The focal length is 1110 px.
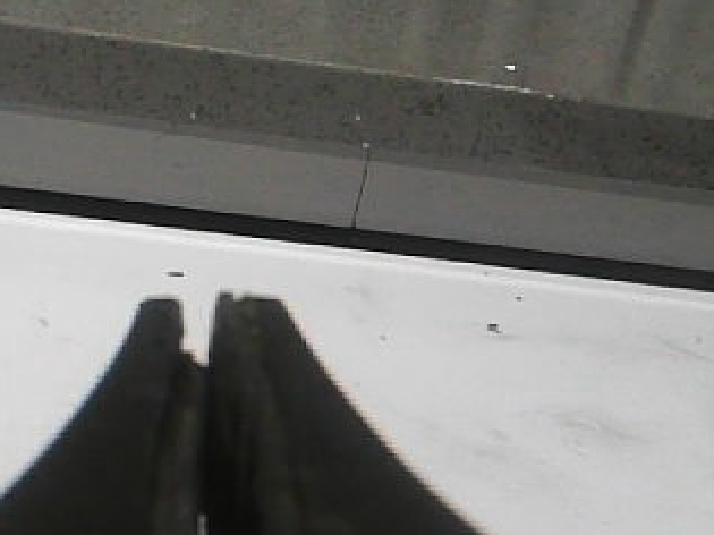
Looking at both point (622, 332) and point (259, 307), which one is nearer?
point (259, 307)

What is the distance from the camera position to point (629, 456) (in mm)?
458

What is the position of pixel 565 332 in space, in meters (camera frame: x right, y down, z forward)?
(0.094, 0.028, 0.533)

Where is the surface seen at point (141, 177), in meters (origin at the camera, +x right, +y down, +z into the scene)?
(-0.105, -0.043, 0.535)

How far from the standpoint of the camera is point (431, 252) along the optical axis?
578 millimetres

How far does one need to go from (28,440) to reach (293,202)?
0.207 m

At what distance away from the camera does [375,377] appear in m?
0.468

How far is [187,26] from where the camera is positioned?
20.68 inches

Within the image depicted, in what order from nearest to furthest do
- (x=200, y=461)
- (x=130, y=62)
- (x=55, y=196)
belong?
(x=200, y=461), (x=130, y=62), (x=55, y=196)

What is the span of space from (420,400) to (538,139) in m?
0.153

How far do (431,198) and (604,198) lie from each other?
3.31 inches

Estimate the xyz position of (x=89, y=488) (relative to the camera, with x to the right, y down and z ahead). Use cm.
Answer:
(-1.9, 1.6, 8.0)

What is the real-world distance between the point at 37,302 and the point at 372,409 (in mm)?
145

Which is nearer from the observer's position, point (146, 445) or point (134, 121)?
point (146, 445)

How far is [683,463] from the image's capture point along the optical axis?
463 mm

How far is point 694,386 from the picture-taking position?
51.4 centimetres

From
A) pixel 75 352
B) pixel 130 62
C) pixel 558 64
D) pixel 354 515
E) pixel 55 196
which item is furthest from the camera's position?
pixel 558 64

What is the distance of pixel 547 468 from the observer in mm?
442

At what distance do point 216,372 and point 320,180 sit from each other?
0.437 m

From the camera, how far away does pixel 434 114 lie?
1.739 ft

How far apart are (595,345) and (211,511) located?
1.444 ft

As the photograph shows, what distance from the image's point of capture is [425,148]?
53.8 centimetres

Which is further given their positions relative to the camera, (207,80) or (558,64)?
(558,64)
